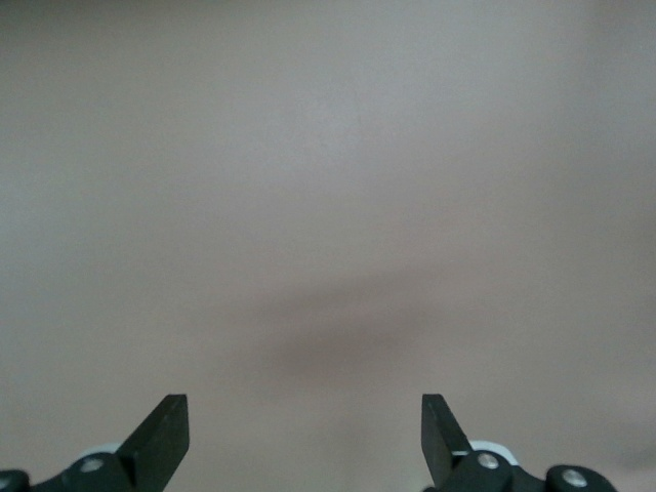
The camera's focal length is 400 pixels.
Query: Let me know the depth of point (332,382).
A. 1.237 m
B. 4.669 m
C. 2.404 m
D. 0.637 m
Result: D
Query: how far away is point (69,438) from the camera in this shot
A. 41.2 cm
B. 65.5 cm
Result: B
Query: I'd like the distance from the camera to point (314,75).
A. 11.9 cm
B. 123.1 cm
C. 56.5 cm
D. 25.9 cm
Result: C
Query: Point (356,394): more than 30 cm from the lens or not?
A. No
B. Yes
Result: B
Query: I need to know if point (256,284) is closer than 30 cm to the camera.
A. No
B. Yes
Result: A
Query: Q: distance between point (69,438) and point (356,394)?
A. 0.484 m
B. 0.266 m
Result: A
